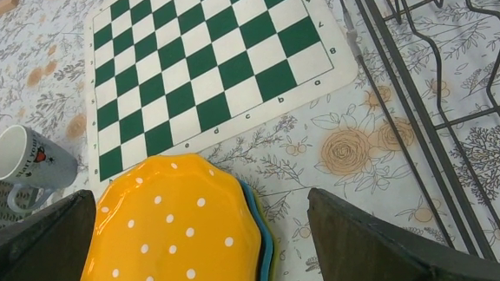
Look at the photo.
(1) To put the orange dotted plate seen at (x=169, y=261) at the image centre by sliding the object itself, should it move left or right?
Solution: right
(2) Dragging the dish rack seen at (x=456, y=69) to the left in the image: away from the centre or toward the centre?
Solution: toward the centre
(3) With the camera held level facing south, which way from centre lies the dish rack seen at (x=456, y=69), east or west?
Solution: west
